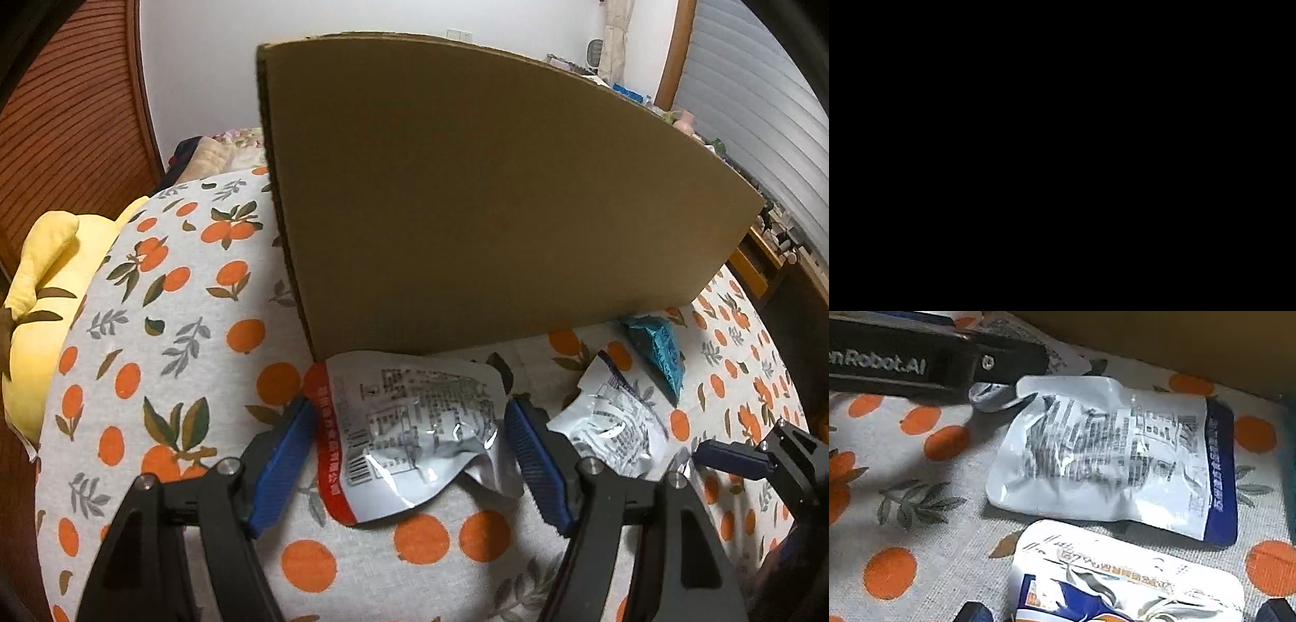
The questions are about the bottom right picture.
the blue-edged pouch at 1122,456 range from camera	14.3 cm
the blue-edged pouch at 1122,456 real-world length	8.3 cm
